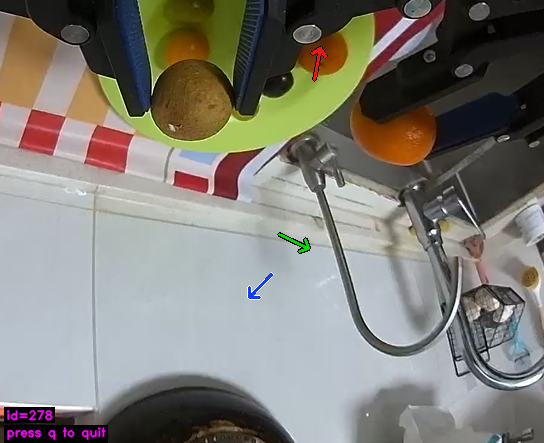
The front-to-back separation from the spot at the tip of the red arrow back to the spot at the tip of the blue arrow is 14.8cm.
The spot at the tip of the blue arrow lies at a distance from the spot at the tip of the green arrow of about 14.1cm.
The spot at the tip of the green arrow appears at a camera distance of 51.4cm.
